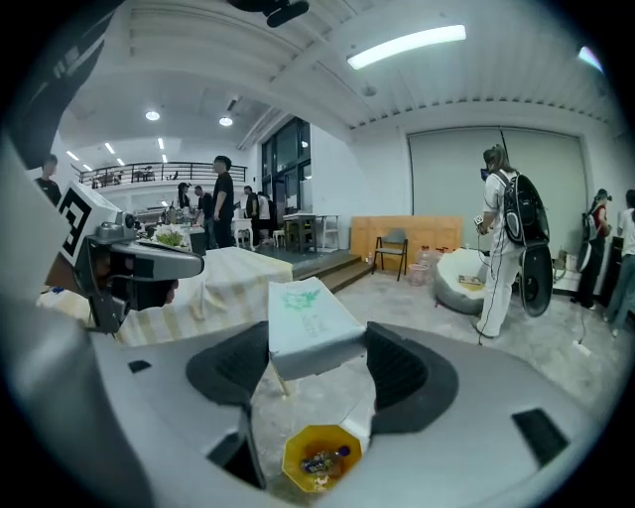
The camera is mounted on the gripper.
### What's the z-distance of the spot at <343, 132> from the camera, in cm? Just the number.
251.9

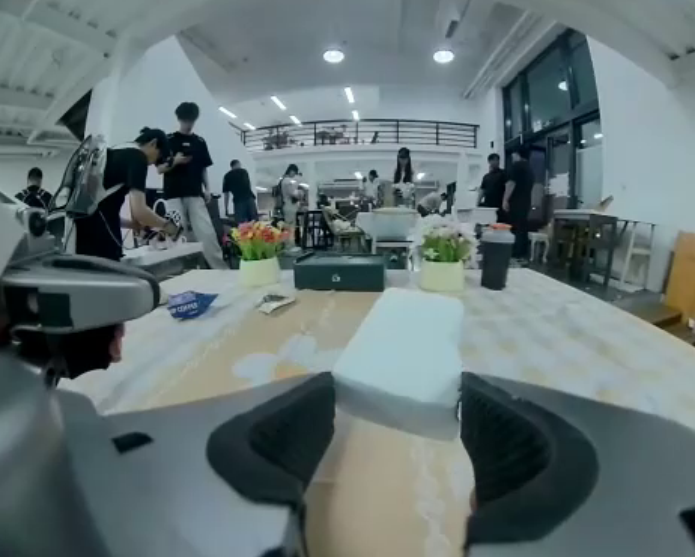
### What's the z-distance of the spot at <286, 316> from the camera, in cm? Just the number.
45.8

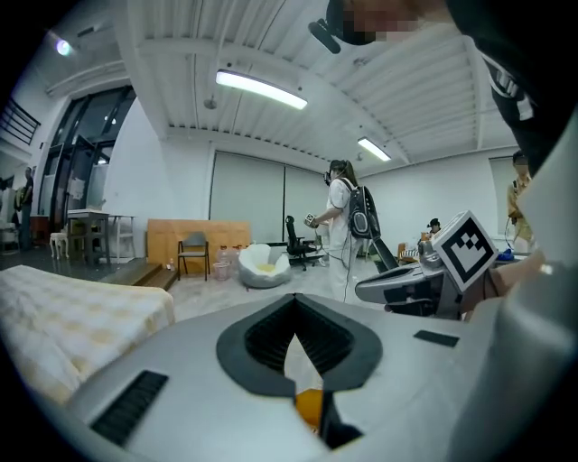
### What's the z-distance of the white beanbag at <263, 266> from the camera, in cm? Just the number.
209.2

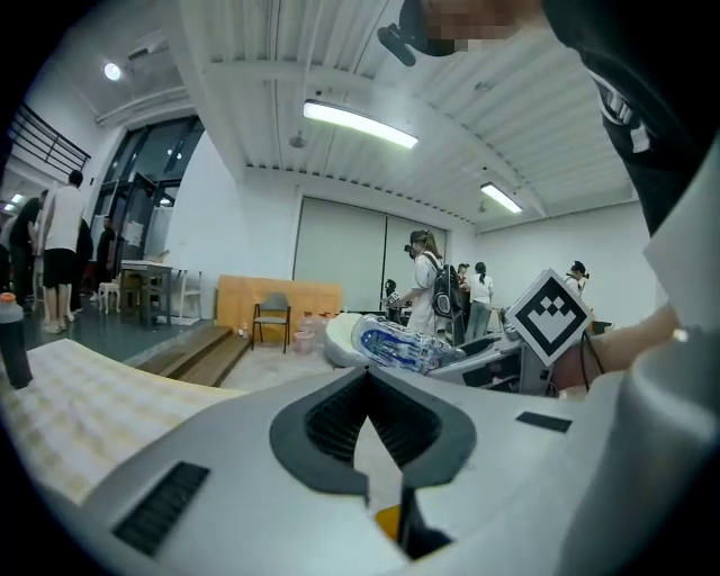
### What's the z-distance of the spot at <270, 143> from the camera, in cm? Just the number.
181.8

